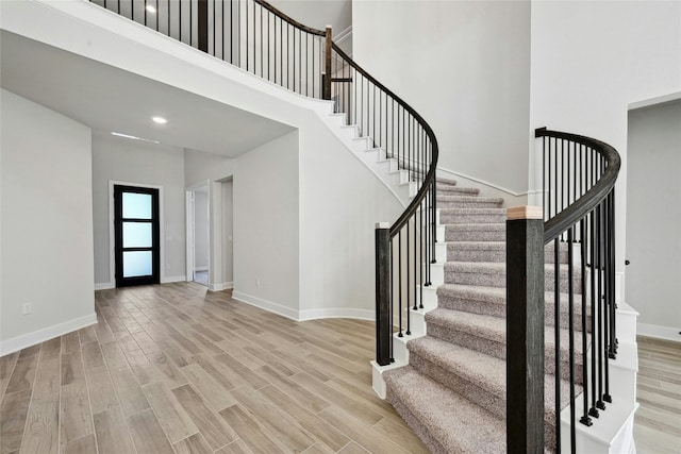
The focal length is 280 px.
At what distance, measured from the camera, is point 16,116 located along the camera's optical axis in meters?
2.79

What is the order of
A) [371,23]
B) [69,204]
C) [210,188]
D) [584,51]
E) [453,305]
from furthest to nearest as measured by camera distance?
[210,188] > [371,23] > [69,204] > [584,51] > [453,305]

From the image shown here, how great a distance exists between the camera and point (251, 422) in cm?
168

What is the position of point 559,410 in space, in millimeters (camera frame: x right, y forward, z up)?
(828, 1045, -697)

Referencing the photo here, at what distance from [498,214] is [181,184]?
22.3 feet

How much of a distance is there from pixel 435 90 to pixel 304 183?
8.31 feet

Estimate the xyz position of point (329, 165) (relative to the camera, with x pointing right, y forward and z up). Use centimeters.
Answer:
(-15, 377, 84)

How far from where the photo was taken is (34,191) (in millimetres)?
2939

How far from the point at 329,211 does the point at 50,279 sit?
10.7 feet

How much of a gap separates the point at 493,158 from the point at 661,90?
1.56 m

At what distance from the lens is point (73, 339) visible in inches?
117

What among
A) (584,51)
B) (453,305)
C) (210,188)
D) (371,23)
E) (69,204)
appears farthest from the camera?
(210,188)

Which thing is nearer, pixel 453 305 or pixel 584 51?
pixel 453 305

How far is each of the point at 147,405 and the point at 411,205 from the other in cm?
229

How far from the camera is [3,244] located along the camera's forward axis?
106 inches

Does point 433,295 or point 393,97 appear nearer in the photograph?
point 433,295

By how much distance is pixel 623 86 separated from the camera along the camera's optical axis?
99.6 inches

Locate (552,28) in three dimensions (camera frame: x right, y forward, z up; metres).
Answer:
(2.26, 2.94, 2.12)

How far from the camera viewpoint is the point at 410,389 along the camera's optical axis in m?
1.70

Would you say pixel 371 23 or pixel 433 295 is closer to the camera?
pixel 433 295

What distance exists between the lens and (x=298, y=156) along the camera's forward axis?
12.0 ft

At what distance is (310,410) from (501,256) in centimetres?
197

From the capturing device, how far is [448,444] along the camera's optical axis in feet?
4.27
